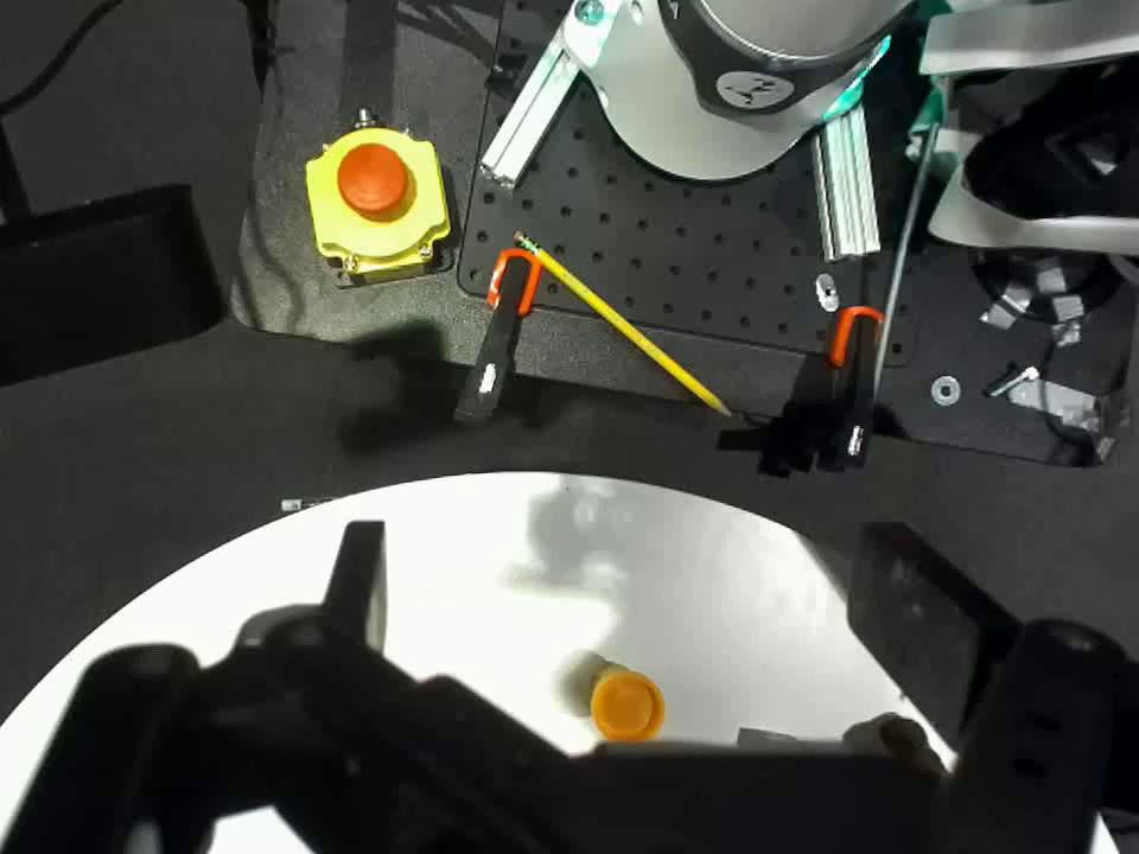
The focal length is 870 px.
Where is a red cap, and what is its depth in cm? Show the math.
Location: (374, 173)
Edge pixels: (350, 152), (394, 207)
Size in the image = √((394 - 350)² + (207 - 152)²) = 70 px
Real size ≈ 4.4 cm
Distance = focal length × real size / size in the image = 870 × 4.4 / 70 = 54.7 cm
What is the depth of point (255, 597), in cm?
65.5
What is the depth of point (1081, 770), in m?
0.085
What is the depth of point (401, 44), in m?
0.595
